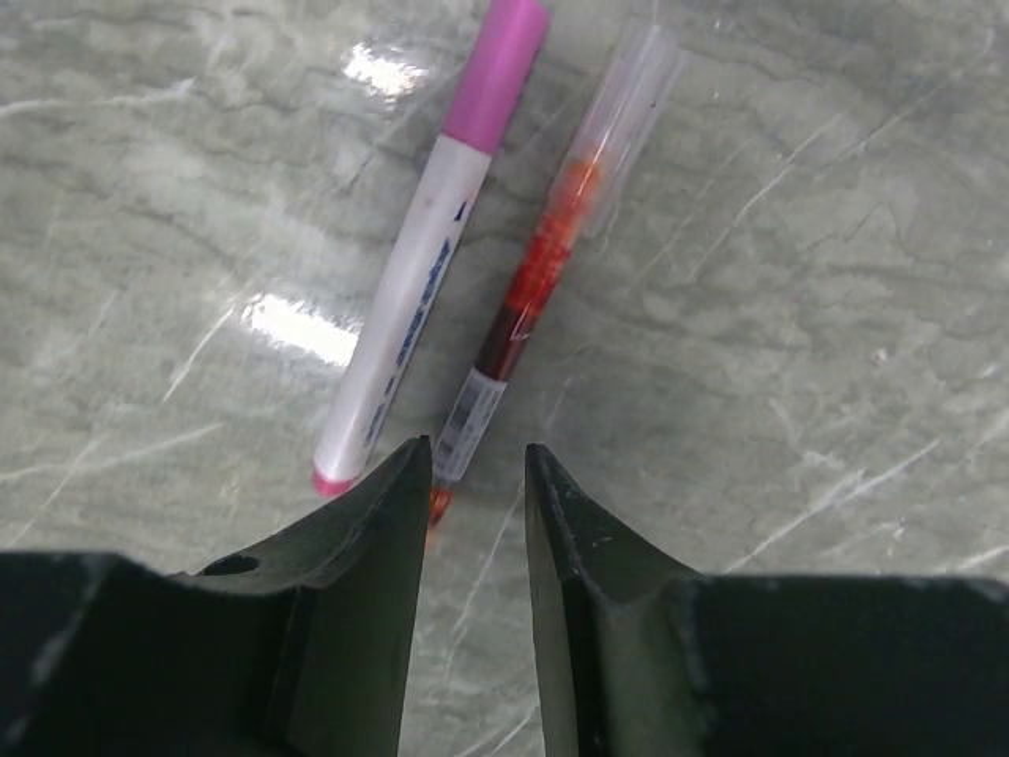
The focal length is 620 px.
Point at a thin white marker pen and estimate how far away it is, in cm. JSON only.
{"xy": [513, 30], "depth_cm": 12.4}
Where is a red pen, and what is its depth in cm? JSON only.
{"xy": [647, 63], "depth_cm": 13.5}
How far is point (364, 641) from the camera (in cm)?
8.0
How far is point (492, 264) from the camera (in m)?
0.15
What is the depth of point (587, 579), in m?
0.07
